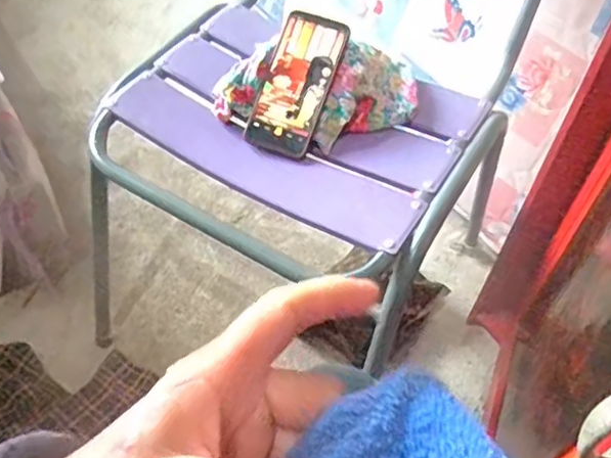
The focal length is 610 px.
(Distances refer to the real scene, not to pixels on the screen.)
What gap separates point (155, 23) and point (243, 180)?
3.536ft

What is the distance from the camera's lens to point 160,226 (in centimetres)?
114.6

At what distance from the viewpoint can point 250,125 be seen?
0.709m

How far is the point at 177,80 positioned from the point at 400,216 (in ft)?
1.186

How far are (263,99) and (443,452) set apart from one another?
0.547 m

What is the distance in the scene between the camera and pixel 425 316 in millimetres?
1036

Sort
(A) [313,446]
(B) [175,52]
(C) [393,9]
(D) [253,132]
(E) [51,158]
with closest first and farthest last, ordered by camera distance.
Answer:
(A) [313,446]
(D) [253,132]
(B) [175,52]
(C) [393,9]
(E) [51,158]

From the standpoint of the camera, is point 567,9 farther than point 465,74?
No

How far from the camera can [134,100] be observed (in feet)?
2.456

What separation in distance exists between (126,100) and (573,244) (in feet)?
1.757

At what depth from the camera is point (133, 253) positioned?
1117 mm

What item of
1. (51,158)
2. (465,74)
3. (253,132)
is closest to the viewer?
(253,132)

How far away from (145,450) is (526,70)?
897mm

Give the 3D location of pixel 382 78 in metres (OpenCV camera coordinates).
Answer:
(0.091, -0.178, 0.726)

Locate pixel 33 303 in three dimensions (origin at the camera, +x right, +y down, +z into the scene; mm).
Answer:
(-469, 128, 1056)

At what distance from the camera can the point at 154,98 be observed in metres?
0.758

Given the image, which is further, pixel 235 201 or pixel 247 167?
pixel 235 201

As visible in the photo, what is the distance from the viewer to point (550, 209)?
2.170 ft

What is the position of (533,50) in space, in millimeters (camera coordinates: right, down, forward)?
(342, -268, 921)

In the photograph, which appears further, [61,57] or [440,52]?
[61,57]

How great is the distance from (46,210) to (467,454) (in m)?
0.859

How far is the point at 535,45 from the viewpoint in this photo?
3.002 feet

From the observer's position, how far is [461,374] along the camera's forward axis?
3.276ft
